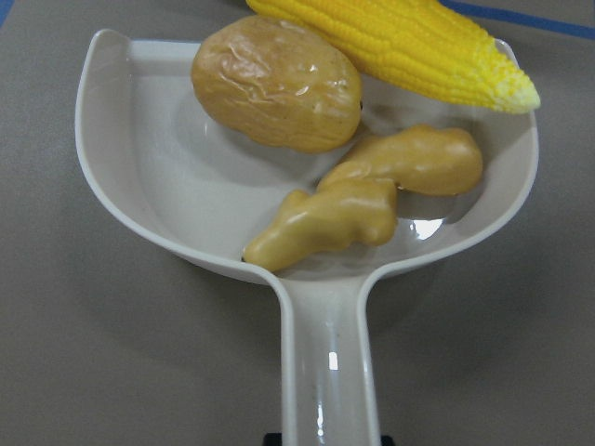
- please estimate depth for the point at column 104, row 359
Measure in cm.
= 20.8
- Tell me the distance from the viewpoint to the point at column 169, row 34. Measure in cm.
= 27.2
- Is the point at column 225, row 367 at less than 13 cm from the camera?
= no
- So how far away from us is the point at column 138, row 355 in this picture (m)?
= 0.210
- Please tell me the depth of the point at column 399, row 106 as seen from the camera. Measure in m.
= 0.251
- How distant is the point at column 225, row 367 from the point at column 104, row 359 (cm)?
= 5.8
